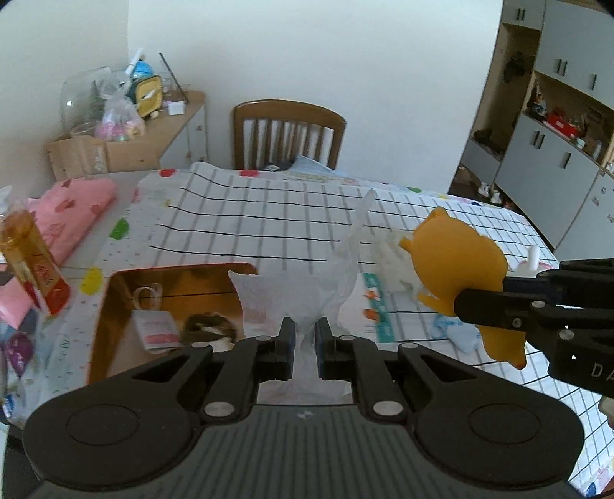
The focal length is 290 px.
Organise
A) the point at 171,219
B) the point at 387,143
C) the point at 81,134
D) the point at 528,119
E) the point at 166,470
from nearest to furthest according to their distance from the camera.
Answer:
the point at 166,470 < the point at 171,219 < the point at 81,134 < the point at 387,143 < the point at 528,119

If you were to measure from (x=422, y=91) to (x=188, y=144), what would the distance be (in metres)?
1.016

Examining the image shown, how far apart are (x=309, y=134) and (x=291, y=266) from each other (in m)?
0.854

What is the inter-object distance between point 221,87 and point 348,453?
1250mm

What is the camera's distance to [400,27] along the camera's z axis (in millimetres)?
857

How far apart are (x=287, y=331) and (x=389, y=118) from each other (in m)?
1.295

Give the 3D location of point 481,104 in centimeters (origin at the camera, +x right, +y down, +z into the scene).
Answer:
(194.6, -166.2, 237.7)

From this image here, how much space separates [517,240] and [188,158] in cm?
100.6

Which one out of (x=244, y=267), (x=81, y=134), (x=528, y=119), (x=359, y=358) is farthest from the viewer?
(x=528, y=119)

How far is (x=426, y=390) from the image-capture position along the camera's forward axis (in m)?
0.066

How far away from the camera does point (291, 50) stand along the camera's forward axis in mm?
927

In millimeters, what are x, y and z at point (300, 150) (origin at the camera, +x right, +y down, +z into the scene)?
(-16, -446, 1162)

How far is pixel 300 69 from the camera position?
3.236 ft

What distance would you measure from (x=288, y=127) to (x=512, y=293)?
115.3 cm

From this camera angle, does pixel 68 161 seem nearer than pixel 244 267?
No

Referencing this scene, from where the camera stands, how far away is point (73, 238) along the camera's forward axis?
38.1 centimetres

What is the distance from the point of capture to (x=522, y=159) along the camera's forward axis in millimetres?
1926

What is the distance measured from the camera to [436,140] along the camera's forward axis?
1.248 metres

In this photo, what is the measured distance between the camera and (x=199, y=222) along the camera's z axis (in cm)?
46.2

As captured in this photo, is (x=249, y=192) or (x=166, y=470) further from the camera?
(x=249, y=192)

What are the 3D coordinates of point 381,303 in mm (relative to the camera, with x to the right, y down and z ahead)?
(99, 61, 358)

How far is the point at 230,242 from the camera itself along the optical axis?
440 mm

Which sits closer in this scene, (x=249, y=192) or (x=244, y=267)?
(x=244, y=267)
